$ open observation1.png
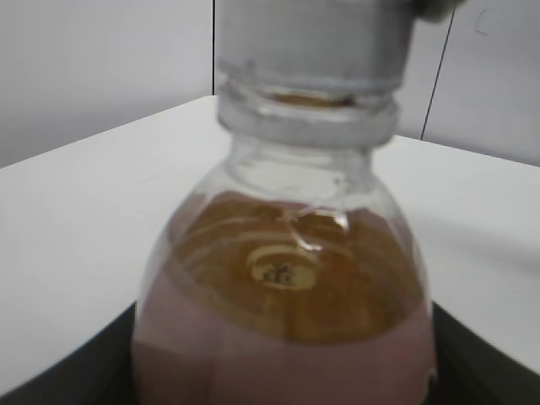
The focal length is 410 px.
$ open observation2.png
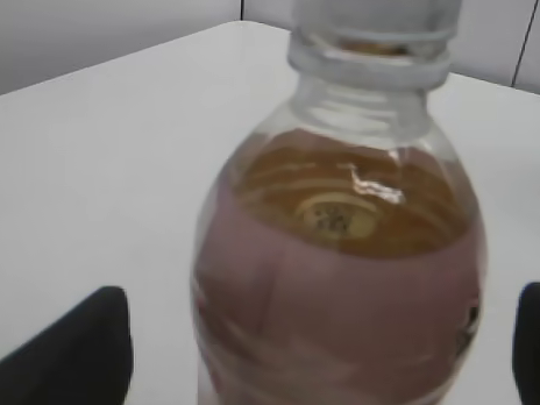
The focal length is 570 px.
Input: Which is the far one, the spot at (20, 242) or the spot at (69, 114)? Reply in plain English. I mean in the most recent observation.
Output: Of the spot at (20, 242) and the spot at (69, 114), the one farther from the camera is the spot at (69, 114).
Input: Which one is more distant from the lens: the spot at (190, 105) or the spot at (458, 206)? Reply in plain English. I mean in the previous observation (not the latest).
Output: Checking the spot at (190, 105) against the spot at (458, 206), the farther from the camera turns out to be the spot at (190, 105).
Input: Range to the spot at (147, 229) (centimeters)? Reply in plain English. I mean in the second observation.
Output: The distance from the camera to the spot at (147, 229) comes out to 35.6 cm.
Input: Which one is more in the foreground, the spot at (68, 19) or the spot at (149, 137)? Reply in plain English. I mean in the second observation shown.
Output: Looking at the spot at (68, 19) and the spot at (149, 137), what sits nearer the lens is the spot at (149, 137).
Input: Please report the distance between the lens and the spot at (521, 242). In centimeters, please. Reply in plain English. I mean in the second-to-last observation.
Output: The distance from the camera to the spot at (521, 242) comes out to 36.7 cm.
